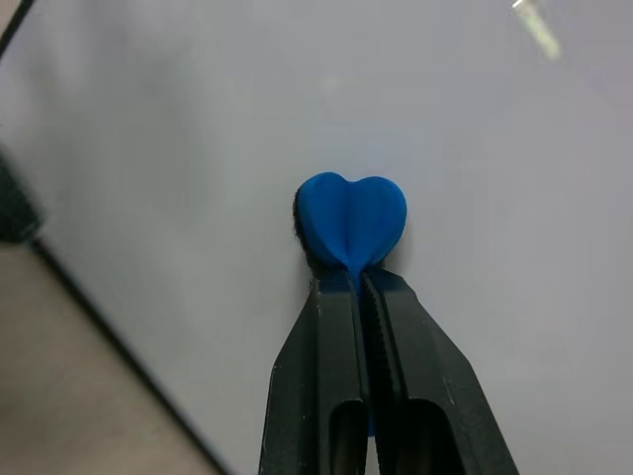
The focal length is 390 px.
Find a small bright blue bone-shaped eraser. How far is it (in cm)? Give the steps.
Position in the image: (352, 219)
Endpoints: (306, 182), (391, 249)
Span in the image = √((391 - 306)² + (249 - 182)²) = 108 px
Real span ≈ 2.8 cm
Distance from the camera = focal length × real span / span in the image = 390 × 2.8 / 108 = 10.1 cm
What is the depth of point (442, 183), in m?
0.106
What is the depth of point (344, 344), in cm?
6.7
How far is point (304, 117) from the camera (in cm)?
11.2
